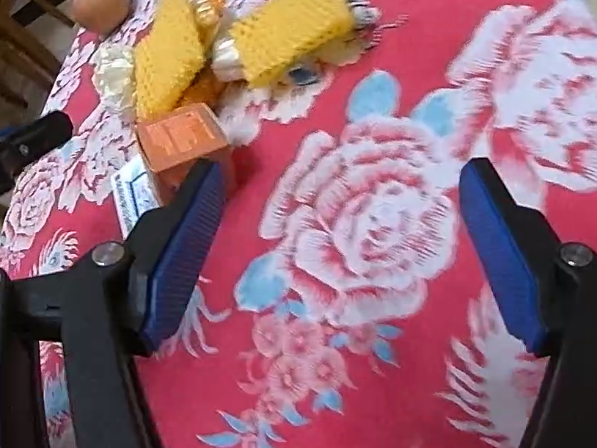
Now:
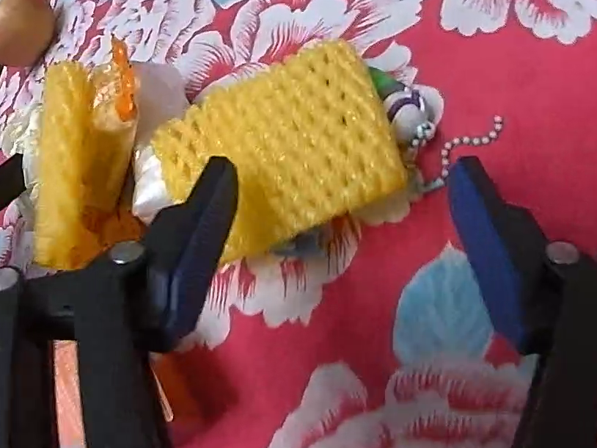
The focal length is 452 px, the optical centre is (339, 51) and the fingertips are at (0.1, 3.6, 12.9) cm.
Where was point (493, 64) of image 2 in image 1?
out of view
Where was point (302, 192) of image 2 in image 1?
[307, 39]
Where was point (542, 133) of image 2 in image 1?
[424, 19]
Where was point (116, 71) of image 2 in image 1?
out of view
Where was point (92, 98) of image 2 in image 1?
[196, 10]
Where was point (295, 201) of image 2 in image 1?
[302, 44]
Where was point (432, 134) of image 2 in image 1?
[371, 23]
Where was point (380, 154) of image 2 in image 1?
[343, 13]
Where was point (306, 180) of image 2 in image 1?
[309, 34]
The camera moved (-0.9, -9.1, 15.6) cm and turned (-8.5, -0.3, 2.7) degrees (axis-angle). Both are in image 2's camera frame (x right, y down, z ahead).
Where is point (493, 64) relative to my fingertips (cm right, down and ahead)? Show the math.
Same point in image 1: out of view, so can't triangulate
Estimated depth ~ 14.9 cm
Right of the camera ~ 5.3 cm
Down from the camera ~ 0.5 cm
Offset = (right, down, depth) - fingertips = (5.3, 0.5, 14.9) - (0.1, 3.6, 12.9) = (5.2, -3.1, 2.0) cm
Would closing now pinch that exact spot? no
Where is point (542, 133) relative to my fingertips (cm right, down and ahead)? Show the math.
Same point in image 1: (424, 19)
Lens distortion: significant, but it mostly cancels in the depth
Without the rotation = (424, 19) rotated by (8.5, 0.3, -2.7) degrees = (425, -54)
Parallax in y = -54 - 133 = -187 px
Pixels from centre = -54 - 51 = -105 px
Depth = (focal length * move down - pixels from centre * move ahead) / parallax = (452 * (-9.1) - (-105) * 15.6) / (-187) = (-4113.2 - (-1638)) / (-187) = -2475.2 / (-187) = 13.2 cm
Right of the camera ~ 6.5 cm
Down from the camera ~ 2.6 cm
Offset = (right, down, depth) - fingertips = (6.5, 2.6, 13.2) - (0.1, 3.6, 12.9) = (6.4, -1.0, 0.3) cm
Would closing now pinch that exact spot? no
